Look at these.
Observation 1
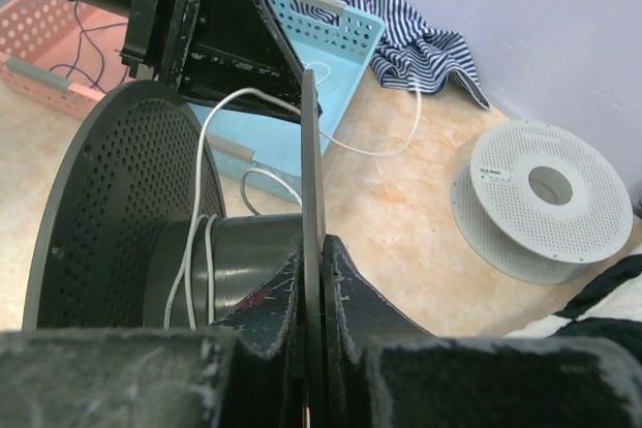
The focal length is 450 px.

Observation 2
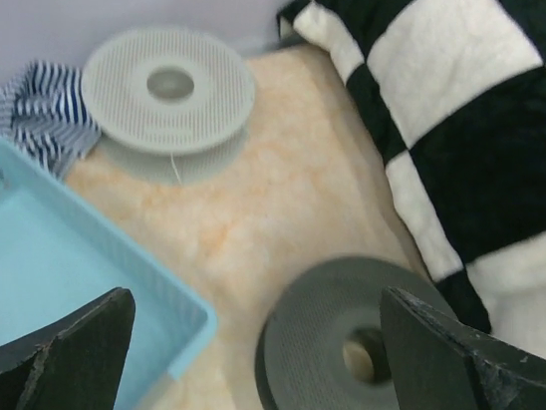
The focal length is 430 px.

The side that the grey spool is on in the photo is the left.
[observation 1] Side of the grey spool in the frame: right.
